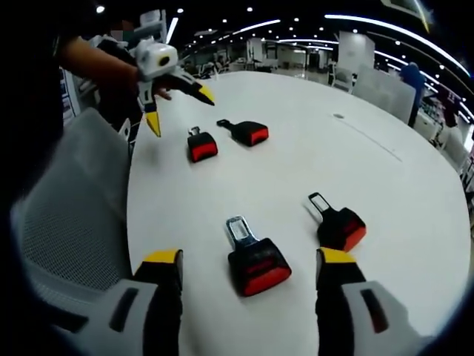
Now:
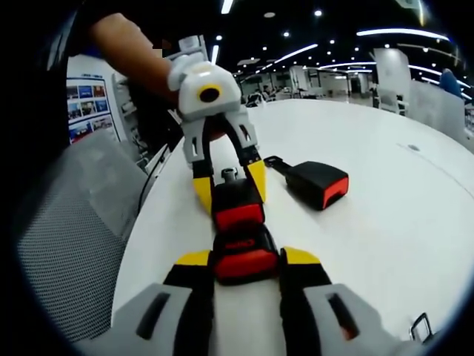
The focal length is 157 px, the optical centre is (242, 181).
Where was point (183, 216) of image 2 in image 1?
[167, 159]
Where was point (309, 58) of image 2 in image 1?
[270, 31]
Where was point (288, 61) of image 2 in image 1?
[247, 33]
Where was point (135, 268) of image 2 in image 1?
[141, 195]
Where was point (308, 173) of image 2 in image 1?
[243, 127]
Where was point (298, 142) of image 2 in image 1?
[242, 110]
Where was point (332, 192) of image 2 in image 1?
[256, 136]
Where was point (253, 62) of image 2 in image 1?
[210, 33]
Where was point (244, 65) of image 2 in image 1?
[200, 36]
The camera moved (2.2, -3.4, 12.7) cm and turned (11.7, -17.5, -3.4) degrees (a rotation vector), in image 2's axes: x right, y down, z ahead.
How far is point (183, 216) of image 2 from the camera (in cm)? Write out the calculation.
Same point in image 1: (167, 159)
Lens distortion: too large to triangulate
Depth by eye ≈ 19.5 cm
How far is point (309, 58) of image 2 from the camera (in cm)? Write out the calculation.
Same point in image 1: (270, 31)
Lens distortion: too large to triangulate
Depth by eye ≈ 409.7 cm
